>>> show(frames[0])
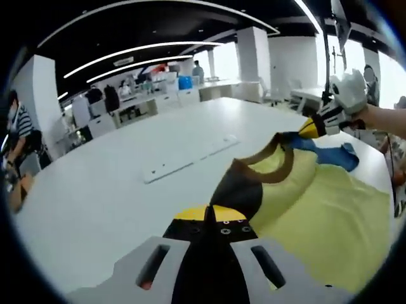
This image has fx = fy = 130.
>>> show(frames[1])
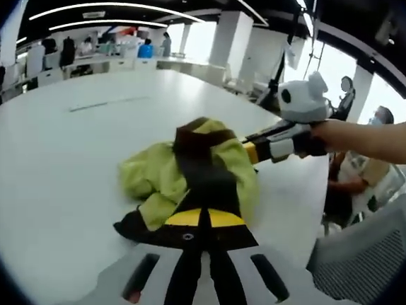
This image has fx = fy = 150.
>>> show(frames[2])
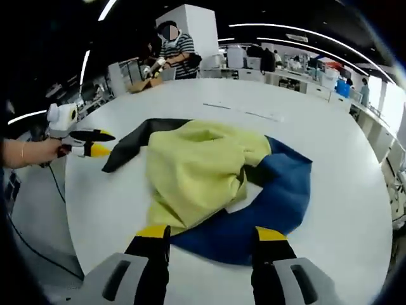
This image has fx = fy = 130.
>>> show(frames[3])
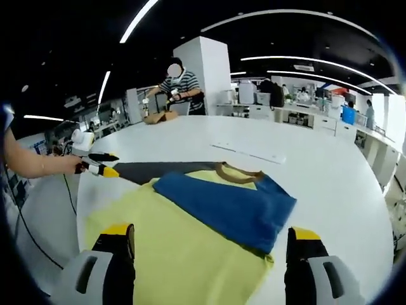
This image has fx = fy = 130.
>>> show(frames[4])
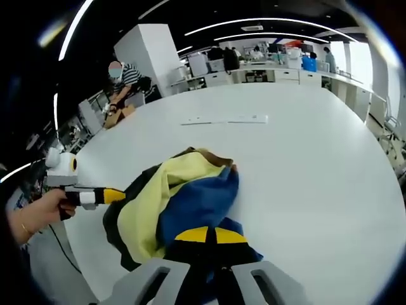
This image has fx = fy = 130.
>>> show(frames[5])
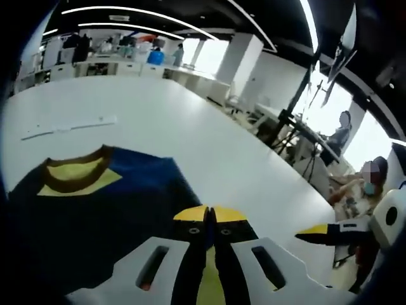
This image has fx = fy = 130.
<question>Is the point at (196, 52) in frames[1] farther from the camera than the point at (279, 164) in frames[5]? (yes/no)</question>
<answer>yes</answer>
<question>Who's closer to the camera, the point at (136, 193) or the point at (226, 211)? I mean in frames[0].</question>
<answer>the point at (226, 211)</answer>
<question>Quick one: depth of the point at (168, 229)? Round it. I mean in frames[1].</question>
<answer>~3 inches</answer>
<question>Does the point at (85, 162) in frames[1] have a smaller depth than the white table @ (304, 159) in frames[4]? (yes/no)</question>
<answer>yes</answer>
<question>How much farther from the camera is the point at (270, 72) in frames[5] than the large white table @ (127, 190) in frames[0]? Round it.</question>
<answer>125 inches</answer>
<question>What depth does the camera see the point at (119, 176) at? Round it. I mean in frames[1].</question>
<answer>~7 inches</answer>
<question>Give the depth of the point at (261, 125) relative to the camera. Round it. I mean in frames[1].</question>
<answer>~18 inches</answer>
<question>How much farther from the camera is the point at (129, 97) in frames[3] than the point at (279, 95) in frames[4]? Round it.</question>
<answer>165 inches</answer>
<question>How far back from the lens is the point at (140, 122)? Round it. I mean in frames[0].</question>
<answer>~28 inches</answer>
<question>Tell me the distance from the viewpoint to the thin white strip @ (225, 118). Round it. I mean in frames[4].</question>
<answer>~16 inches</answer>
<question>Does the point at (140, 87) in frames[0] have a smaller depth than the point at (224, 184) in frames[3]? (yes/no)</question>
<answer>no</answer>
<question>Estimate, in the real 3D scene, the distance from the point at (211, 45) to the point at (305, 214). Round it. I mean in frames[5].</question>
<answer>~227 inches</answer>
